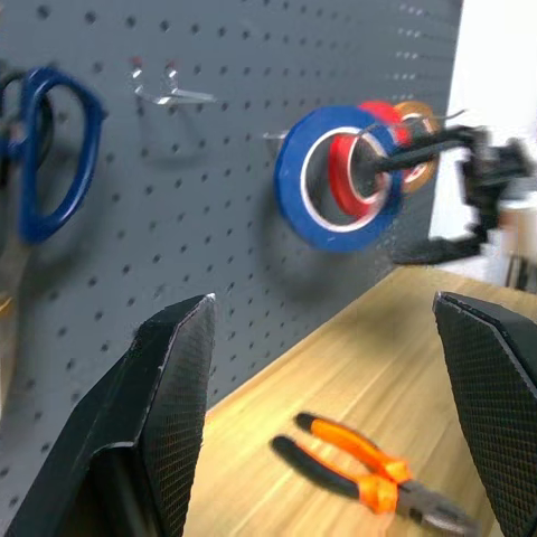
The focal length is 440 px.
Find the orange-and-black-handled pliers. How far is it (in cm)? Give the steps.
Position in the image: (388, 489)
Edge pixels: (368, 504), (391, 457)
Apparent size = sqrt((391 - 368)**2 + (504 - 457)**2) = 52 px
True size ~ 3.8 cm
Distance = focal length * true size / apparent size = 440 * 3.8 / 52 = 32.2 cm
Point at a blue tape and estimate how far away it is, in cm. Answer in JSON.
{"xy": [328, 122], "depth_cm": 33.0}
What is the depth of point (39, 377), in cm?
25.5
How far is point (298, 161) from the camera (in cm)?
32.4
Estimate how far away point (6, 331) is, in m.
0.20
